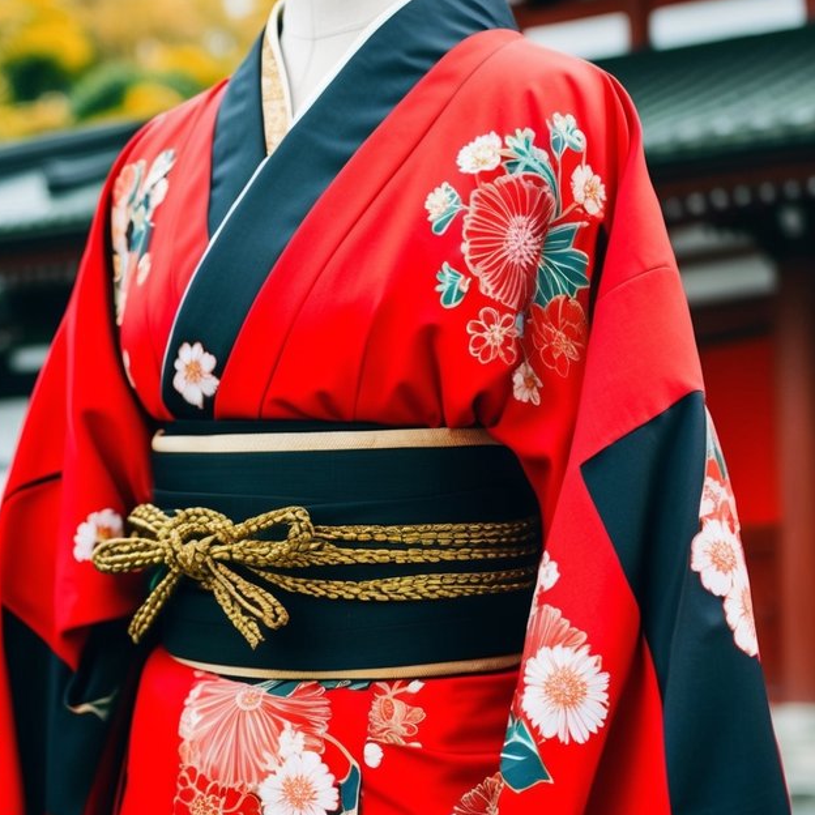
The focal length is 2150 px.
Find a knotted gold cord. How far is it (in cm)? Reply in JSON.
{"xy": [307, 547], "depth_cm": 153.8}
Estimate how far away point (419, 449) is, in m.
1.540
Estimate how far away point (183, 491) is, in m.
1.622
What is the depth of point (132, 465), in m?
1.732
